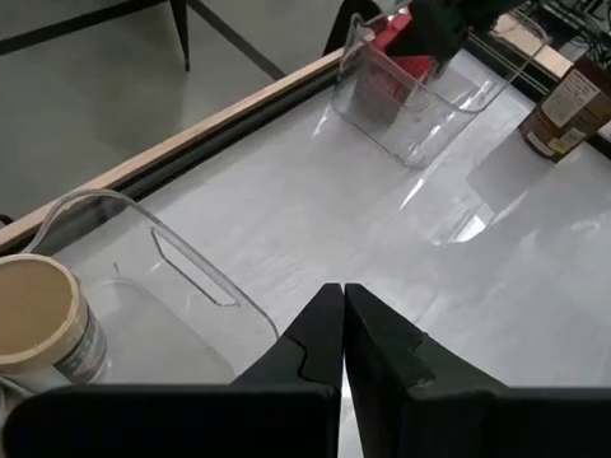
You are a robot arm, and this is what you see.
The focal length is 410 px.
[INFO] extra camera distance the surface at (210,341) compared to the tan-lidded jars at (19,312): 12.4 centimeters.
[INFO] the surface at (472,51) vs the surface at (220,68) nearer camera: The surface at (472,51).
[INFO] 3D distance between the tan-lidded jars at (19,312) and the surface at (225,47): 182.6 centimeters.
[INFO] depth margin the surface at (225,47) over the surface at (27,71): 33.9 centimeters.
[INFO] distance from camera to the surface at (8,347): 20.4 centimeters.
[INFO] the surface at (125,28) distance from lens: 171.8 centimeters.
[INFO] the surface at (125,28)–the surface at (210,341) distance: 179.6 centimeters.
